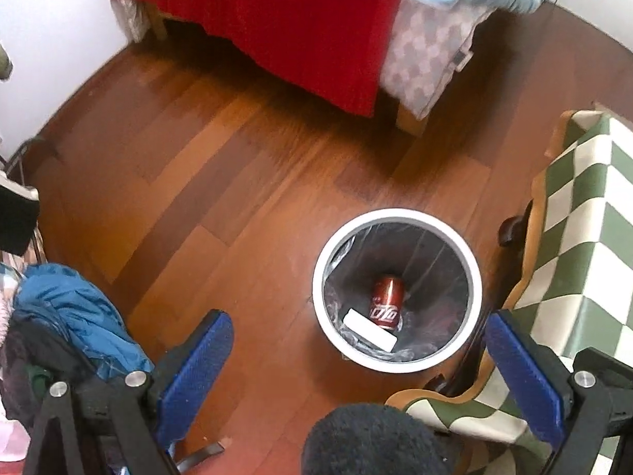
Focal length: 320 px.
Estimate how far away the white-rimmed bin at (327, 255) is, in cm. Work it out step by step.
Actual size ~ 25.5 cm
Opposite edges: (311, 291), (483, 291)
Apparent size = 483 - 311 = 172 px
Depth = focal length * actual size / apparent size = 320 * 25.5 / 172 = 47.4 cm
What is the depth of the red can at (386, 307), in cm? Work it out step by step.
Actual size ~ 11.0 cm
Opposite edges: (383, 328), (391, 276)
Apparent size = sqrt((391 - 383)**2 + (328 - 276)**2) = 53 px
Depth = focal length * actual size / apparent size = 320 * 11.0 / 53 = 66.4 cm
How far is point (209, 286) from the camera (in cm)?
70.5
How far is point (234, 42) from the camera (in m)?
0.881
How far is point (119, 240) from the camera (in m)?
0.742
